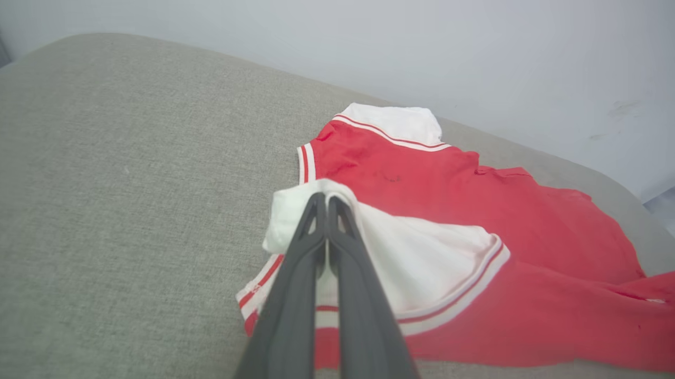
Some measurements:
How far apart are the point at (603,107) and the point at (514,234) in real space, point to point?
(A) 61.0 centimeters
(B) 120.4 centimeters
A

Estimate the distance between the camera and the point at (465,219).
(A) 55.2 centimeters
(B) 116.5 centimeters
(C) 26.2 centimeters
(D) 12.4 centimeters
C

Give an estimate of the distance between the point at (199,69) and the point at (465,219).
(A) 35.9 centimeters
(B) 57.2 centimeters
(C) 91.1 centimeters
A

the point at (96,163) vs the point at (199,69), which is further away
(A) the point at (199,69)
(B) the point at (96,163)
A

